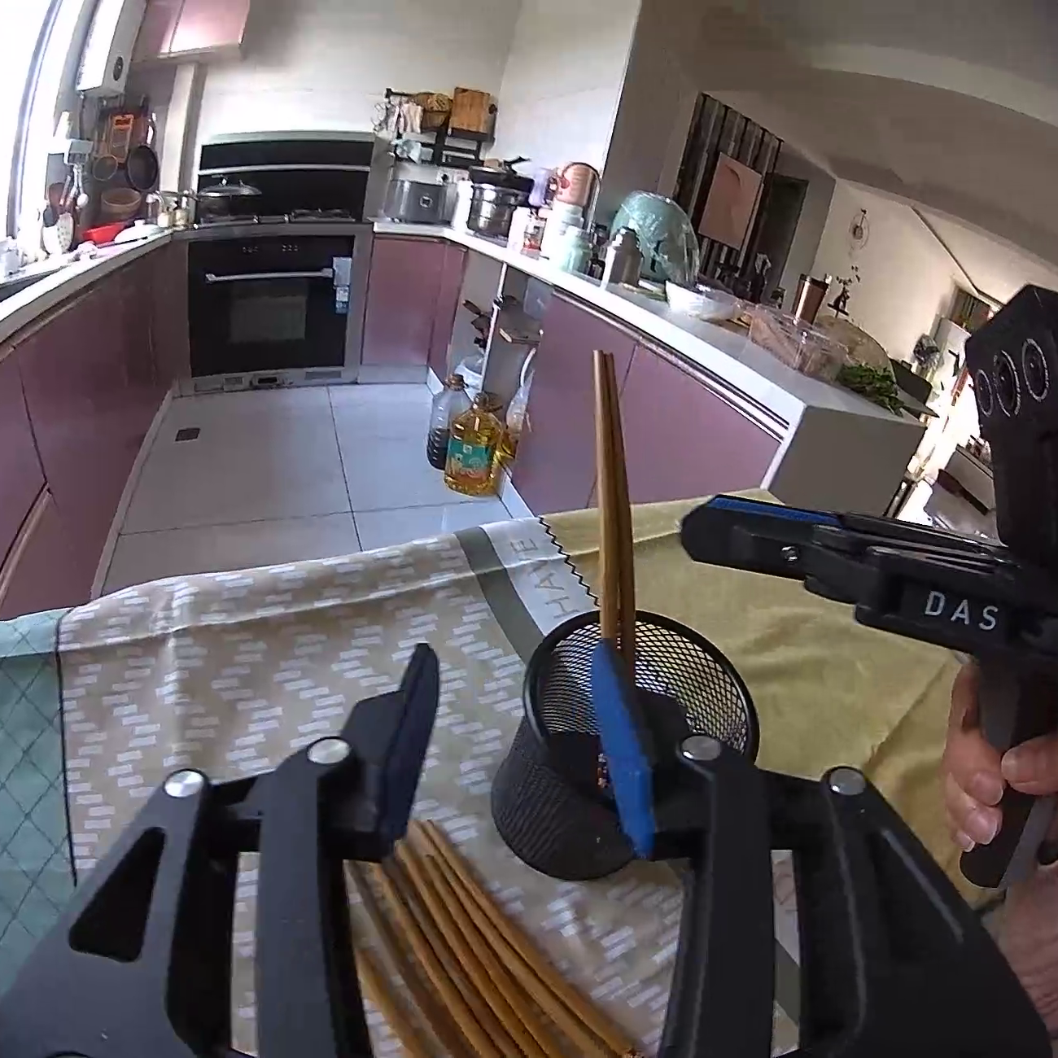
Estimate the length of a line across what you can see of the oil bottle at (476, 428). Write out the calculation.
Actual span ≈ 35.1 cm
Opposite edges: (468, 494), (481, 392)
Span in the image = √((481 − 468)² + (494 − 392)²) = 103 px
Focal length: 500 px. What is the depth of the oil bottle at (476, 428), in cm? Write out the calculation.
Depth = focal length × actual span / span in the image = 500 × 35.1 / 103 = 170.4 cm
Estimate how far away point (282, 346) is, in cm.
201.5
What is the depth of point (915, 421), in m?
0.85
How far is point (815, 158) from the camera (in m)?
2.83
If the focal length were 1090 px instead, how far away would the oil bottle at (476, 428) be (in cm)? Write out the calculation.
Depth = focal length × actual span / span in the image = 1090 × 35.1 / 103 = 371.4 cm
